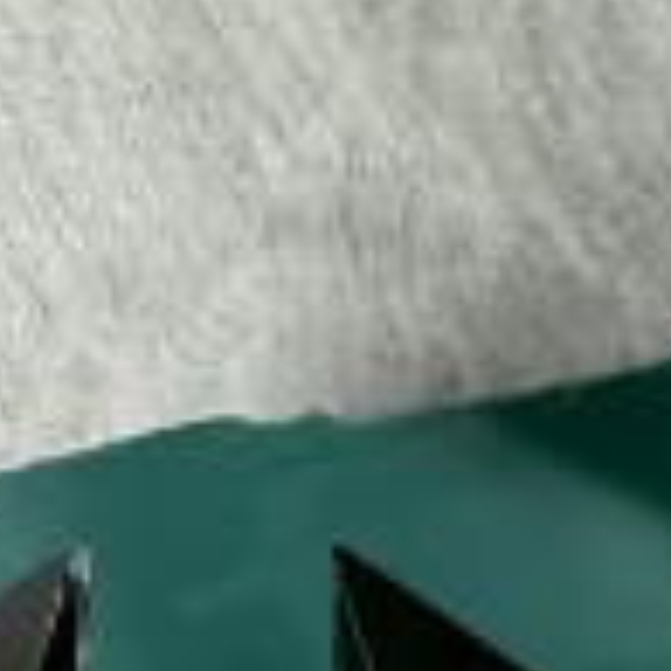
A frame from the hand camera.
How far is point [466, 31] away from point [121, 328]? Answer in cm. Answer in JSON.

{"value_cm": 6.2}

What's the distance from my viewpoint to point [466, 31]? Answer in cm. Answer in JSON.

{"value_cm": 15.8}

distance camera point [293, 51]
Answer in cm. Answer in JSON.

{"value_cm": 17.0}

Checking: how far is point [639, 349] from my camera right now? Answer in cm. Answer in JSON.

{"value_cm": 16.3}

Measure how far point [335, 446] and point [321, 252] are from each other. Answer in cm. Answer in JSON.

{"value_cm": 2.6}

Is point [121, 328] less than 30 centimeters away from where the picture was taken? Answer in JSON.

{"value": true}

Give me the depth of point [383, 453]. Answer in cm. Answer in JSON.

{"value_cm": 18.5}

